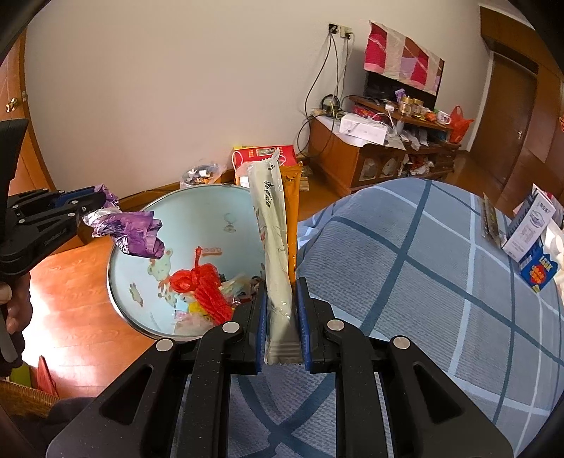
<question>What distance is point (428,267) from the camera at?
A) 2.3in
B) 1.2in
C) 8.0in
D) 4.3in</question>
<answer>C)</answer>
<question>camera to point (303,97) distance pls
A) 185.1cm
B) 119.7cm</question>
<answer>B)</answer>
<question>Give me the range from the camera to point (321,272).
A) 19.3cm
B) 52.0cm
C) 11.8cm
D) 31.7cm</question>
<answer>A)</answer>
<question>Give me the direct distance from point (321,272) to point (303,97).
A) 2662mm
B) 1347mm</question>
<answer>B)</answer>
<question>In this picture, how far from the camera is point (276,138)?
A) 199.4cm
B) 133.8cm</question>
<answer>B)</answer>
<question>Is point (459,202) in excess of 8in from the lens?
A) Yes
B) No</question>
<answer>A)</answer>
